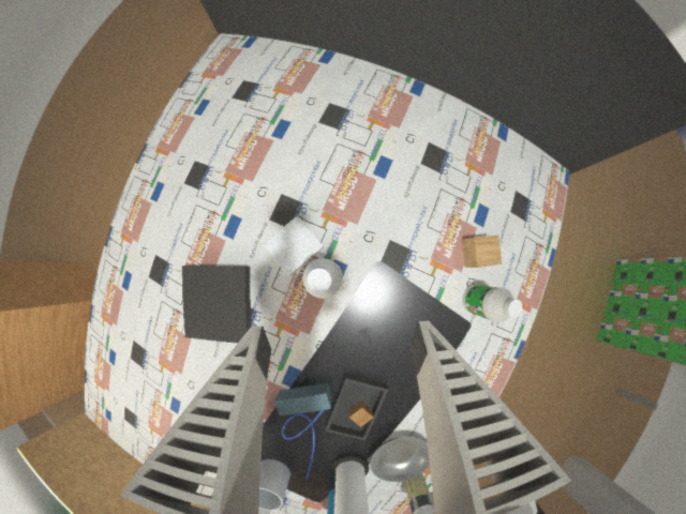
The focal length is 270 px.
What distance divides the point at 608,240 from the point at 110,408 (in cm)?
309.5

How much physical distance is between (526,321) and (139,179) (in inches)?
40.44

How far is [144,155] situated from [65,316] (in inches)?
52.50

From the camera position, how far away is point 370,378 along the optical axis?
0.521 m

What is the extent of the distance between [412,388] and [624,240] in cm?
254.7

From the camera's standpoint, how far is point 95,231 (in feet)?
4.736

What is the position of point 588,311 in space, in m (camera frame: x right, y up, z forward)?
(1.880, -0.414, 1.418)

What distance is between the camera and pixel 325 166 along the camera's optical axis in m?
0.537

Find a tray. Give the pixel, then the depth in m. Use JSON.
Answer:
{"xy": [352, 401], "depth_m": 0.516}

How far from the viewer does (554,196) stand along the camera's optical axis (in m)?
0.535

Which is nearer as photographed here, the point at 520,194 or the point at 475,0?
the point at 475,0

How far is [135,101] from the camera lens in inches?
58.37

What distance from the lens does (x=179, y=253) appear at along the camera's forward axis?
0.531m

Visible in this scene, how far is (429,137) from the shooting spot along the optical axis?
0.540m

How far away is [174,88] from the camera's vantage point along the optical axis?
1.482 m

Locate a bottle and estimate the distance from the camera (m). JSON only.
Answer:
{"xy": [323, 277], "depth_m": 0.340}

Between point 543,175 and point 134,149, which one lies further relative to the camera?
point 134,149

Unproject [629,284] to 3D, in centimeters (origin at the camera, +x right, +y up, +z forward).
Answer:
(221.9, -21.2, 121.9)

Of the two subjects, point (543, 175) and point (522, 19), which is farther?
point (543, 175)

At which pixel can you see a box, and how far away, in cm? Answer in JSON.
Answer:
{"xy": [294, 246], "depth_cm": 49.7}

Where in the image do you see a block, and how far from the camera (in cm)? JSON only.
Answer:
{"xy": [303, 399], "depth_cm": 46.8}
